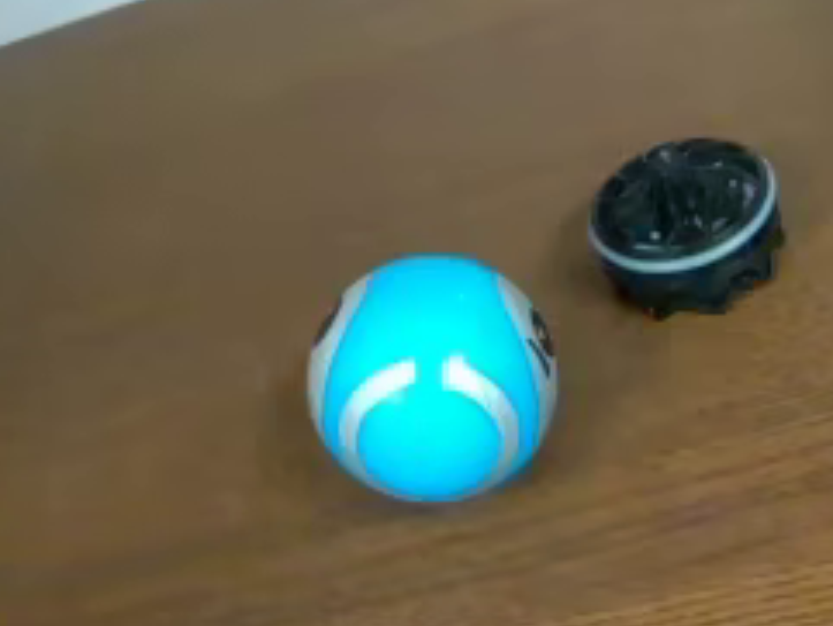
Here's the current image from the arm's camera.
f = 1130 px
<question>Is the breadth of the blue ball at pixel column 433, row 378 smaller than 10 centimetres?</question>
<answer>yes</answer>
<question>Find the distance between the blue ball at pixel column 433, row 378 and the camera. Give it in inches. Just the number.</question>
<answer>9.9</answer>
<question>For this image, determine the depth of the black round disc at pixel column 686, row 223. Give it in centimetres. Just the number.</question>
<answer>30.4</answer>
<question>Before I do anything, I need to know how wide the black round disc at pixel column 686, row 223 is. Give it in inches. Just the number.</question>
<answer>2.0</answer>
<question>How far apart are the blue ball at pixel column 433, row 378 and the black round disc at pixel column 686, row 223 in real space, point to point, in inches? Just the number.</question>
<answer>3.6</answer>
